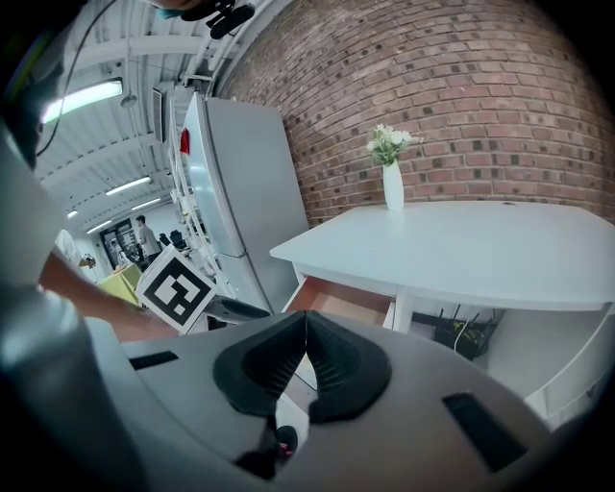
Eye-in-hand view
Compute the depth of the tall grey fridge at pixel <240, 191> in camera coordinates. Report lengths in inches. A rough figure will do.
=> about 26 inches
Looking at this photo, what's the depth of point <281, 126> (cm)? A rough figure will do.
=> about 80 centimeters
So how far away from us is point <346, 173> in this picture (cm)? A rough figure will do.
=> about 76 centimeters
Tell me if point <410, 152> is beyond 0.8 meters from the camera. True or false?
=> false
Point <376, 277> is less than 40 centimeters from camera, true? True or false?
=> true
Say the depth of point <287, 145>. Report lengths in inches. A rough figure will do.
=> about 34 inches
